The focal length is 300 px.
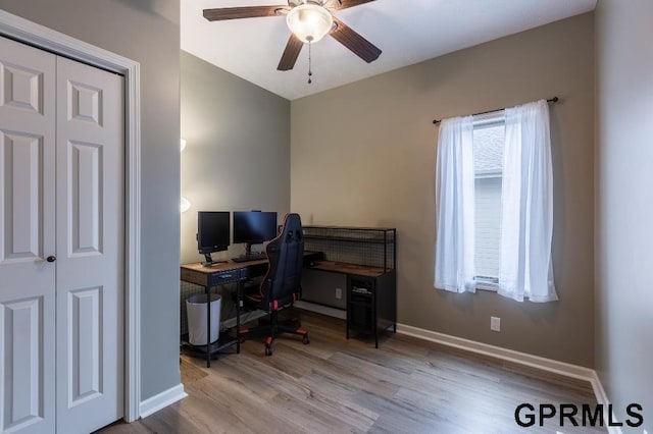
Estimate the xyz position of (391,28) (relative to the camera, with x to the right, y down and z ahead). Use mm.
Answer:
(542, -1583, 2471)

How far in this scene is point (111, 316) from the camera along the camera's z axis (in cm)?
175

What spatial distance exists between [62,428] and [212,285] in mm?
1149

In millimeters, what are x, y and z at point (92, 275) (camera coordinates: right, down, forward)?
(-1338, 335, 1688)

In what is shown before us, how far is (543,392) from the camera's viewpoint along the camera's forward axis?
2.12 metres

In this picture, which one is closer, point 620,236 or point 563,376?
point 620,236

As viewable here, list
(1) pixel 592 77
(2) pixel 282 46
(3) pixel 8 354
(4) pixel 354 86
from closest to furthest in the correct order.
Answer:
(3) pixel 8 354 < (1) pixel 592 77 < (2) pixel 282 46 < (4) pixel 354 86

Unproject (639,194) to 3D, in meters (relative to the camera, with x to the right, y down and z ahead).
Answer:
(1.45, -0.11, 1.37)

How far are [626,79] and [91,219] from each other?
2976mm

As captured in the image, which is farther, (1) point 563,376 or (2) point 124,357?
(1) point 563,376

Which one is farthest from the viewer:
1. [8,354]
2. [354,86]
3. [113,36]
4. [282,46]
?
[354,86]

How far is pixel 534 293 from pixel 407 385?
4.10 ft

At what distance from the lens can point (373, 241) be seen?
3186 mm

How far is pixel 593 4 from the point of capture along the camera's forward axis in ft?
7.07

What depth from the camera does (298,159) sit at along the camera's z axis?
13.4 ft

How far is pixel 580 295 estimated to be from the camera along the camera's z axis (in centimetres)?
229

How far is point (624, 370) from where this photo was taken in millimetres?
1547

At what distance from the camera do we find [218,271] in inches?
99.5

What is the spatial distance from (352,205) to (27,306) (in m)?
2.83

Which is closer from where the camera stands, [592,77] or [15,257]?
[15,257]

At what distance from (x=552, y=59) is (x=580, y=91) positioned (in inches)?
13.5

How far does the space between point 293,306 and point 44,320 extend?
2769mm

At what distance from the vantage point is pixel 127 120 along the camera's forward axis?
1784mm
